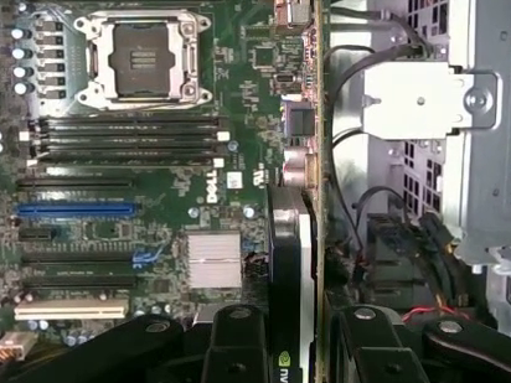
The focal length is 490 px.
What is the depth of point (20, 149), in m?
0.378
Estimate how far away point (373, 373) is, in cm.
8.0
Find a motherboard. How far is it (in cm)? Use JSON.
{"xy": [130, 108], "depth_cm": 37.6}
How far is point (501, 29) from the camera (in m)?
0.299
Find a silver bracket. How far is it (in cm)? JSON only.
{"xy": [414, 99], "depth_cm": 30.3}
